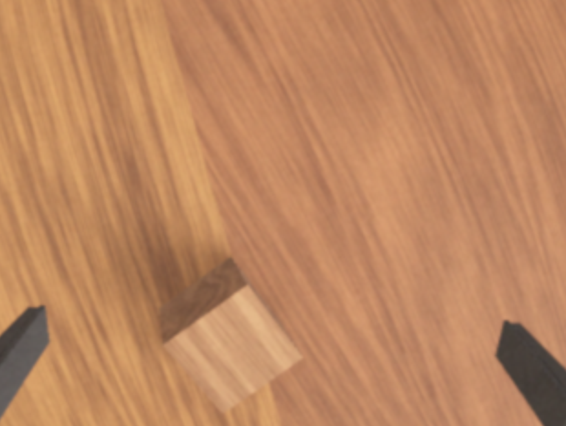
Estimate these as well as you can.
What's the camera's distance to the block at x=225, y=335 in centimeters?
Answer: 13.6
Tell me how far into the scene the spot at x=448, y=205 sits, measured from the camera. [centimeters]
Answer: 17.5
How distant is the block at x=225, y=335 from the spot at x=448, y=205 in centimeters?
Answer: 8.4
Depth to the spot at x=433, y=114, please. [centimeters]
Answer: 16.7
Is the separation between the spot at x=37, y=238 and the camera under 6 cm?
Answer: No.
